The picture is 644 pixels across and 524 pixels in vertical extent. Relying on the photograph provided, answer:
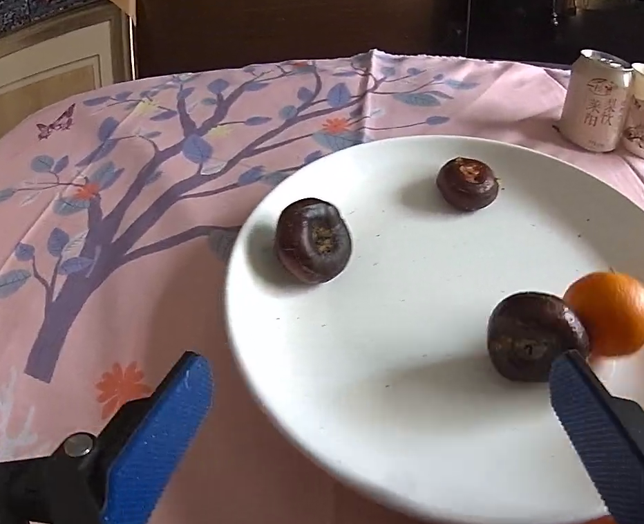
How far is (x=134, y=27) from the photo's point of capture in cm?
88.9

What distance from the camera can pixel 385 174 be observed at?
275mm

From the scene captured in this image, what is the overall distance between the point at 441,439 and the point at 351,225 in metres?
0.139

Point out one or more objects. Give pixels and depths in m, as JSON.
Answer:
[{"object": "plate", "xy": [386, 448], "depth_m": 0.151}]

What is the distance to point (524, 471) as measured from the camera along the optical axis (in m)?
0.140

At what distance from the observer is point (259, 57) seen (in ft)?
3.270

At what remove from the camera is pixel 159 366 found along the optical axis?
0.197 metres

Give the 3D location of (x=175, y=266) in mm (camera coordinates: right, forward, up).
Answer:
(-89, 246, -3)

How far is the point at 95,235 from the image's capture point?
0.902ft

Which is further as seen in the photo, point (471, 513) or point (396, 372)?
point (396, 372)

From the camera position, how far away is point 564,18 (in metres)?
0.849

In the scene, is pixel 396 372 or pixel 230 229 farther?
pixel 230 229

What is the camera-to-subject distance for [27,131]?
1.404 feet

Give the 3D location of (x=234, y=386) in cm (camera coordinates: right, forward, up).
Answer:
(-4.1, 18.9, -5.7)

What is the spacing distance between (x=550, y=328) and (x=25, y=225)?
1.205ft

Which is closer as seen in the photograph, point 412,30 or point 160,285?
point 160,285

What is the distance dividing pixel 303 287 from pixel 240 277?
3.8 centimetres

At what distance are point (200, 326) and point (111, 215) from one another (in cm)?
13.9
